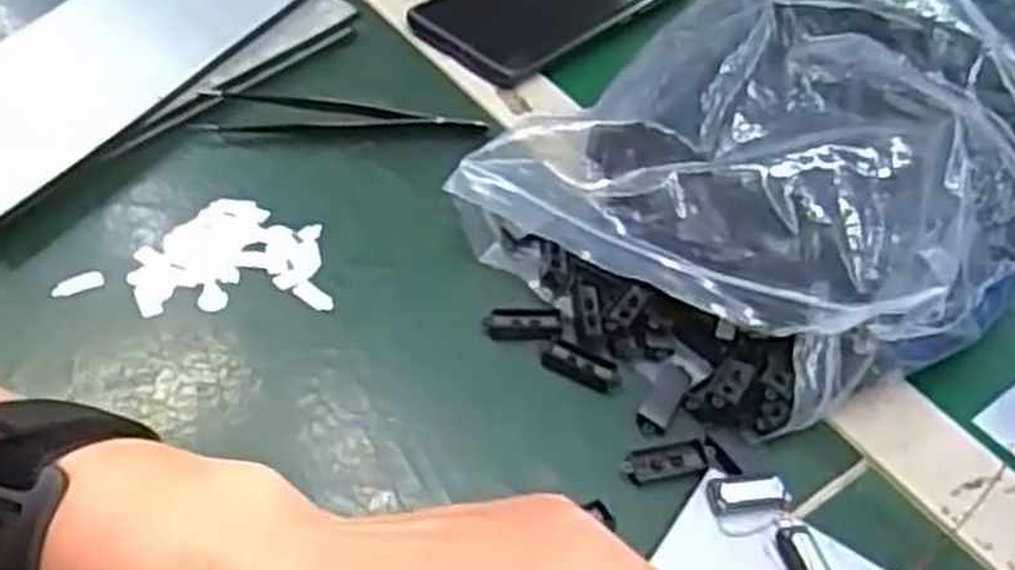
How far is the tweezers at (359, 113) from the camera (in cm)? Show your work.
Opposite edges: (195, 126), (488, 130)
True size across the line of sight ≈ 13.4 cm
Apparent size = sqrt((488 - 195)^2 + (130 - 126)^2) = 293 px
Focal length ≈ 1000 px
Depth = focal length * true size / apparent size = 1000 * 13.4 / 293 = 45.7 cm
